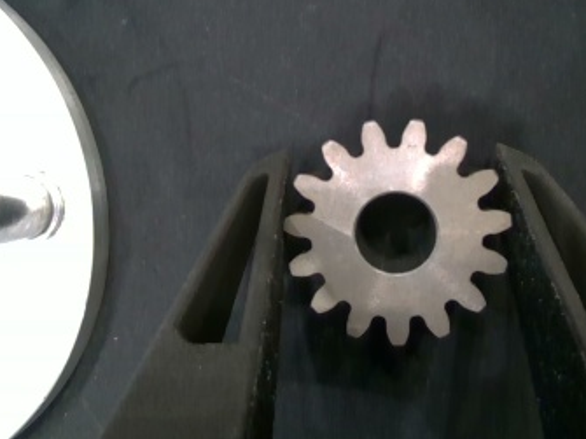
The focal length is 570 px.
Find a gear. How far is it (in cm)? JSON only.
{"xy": [396, 228], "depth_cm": 12.2}
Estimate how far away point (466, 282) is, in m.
0.108
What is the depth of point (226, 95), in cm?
13.0
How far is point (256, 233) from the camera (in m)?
0.104
